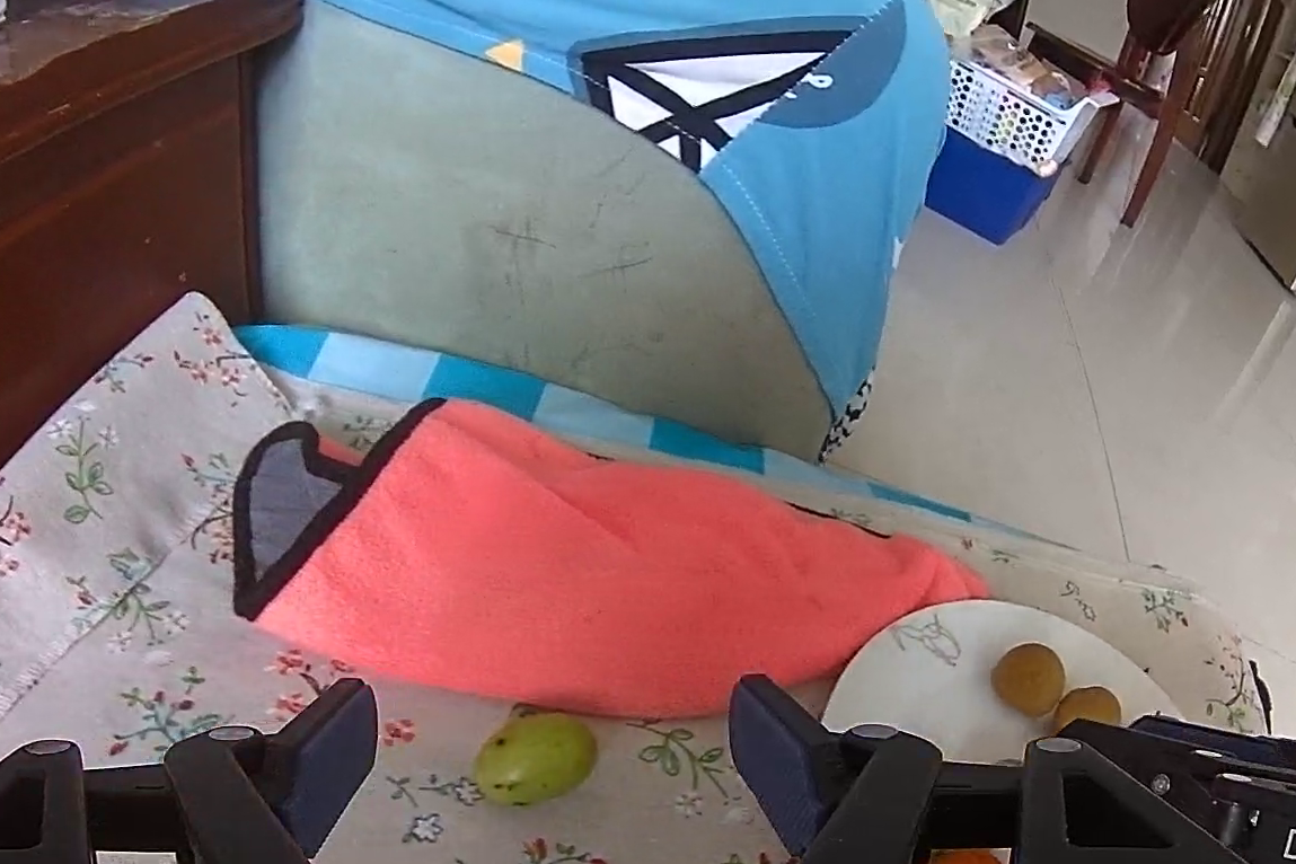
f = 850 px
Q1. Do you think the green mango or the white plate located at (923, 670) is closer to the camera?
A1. green mango

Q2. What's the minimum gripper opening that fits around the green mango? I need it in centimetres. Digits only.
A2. 3.5

